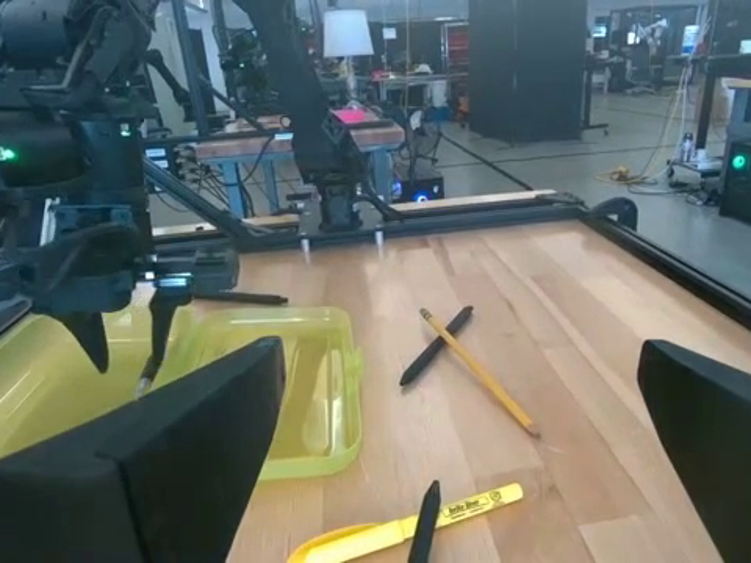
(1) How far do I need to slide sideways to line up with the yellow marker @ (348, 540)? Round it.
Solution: Estimate: 5 centimetres left.
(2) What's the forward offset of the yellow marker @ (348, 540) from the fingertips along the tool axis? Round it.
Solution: Around 11 centimetres to go.
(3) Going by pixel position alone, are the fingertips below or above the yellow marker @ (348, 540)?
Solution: The fingertips appear above the yellow marker @ (348, 540) in the image.
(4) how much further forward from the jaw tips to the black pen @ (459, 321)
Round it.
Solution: Approximately 36 centimetres.
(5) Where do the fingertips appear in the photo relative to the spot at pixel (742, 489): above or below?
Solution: In the photo, the fingertips are above the spot at pixel (742, 489).
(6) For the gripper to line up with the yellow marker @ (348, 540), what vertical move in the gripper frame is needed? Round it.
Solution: The yellow marker @ (348, 540) is 17 centimetres down.
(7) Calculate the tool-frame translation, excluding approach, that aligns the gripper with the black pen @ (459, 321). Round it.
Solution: It's 3 centimetres right and 16 centimetres down in the gripper's frame.
